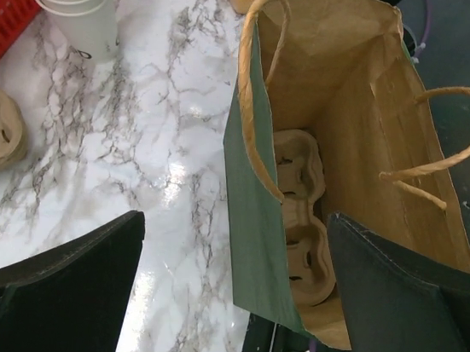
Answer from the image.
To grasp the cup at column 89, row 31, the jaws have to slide left.
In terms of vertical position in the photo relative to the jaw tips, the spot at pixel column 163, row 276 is further down.
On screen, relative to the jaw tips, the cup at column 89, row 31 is higher.
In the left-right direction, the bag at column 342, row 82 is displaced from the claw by 0.101 m to the right.
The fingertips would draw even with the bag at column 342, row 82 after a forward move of 0.209 m.
